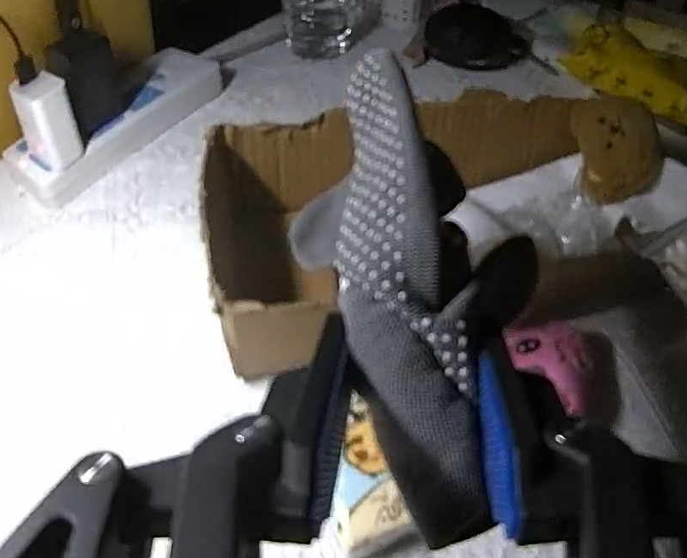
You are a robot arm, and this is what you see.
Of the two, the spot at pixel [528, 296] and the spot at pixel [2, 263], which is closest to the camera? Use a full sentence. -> Of the spot at pixel [528, 296] and the spot at pixel [2, 263], the lower depth value goes to the spot at pixel [528, 296].
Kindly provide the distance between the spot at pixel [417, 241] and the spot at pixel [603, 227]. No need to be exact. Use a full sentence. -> The actual distance between the spot at pixel [417, 241] and the spot at pixel [603, 227] is close to 21 cm.
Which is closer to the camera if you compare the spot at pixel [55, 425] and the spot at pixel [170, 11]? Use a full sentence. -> Depth-wise, of the spot at pixel [55, 425] and the spot at pixel [170, 11], the nearer is the spot at pixel [55, 425].
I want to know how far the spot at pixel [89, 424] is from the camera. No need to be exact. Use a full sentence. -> The distance between the camera and the spot at pixel [89, 424] comes out to 23 cm.
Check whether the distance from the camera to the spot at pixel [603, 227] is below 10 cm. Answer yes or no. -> No
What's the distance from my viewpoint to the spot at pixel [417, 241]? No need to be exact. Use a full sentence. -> In camera coordinates, the spot at pixel [417, 241] has a depth of 11 cm.
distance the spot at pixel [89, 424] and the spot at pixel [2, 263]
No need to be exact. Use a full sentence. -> Between the spot at pixel [89, 424] and the spot at pixel [2, 263], the distance is 14 cm.
